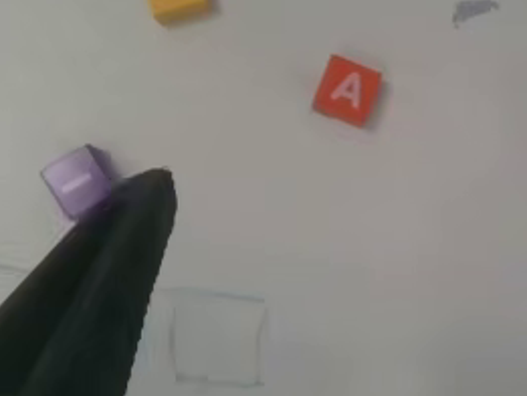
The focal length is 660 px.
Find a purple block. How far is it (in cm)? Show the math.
Position in the image: (75, 176)
Endpoints: (54, 197), (101, 168)
Apparent span = sqrt((101 - 54)^2 + (197 - 168)^2) = 55 px
Real span ≈ 2.9 cm
Depth = focal length * real span / apparent span = 660 * 2.9 / 55 = 34.8 cm
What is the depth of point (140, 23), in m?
0.361
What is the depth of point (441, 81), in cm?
37.6
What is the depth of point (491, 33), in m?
0.380
